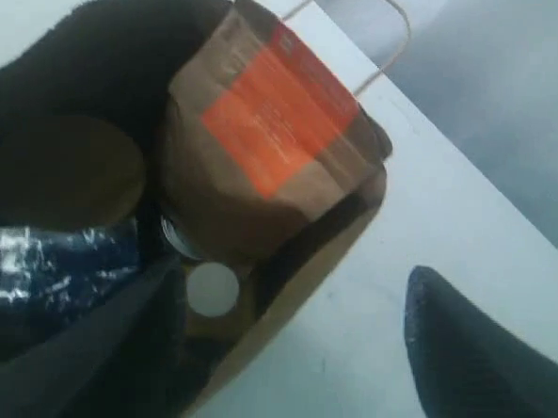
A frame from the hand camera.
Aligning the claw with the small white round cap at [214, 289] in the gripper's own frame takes 5.4 centimetres to the left and 10.6 centimetres down.
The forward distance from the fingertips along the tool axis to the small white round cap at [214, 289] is 15.6 centimetres.
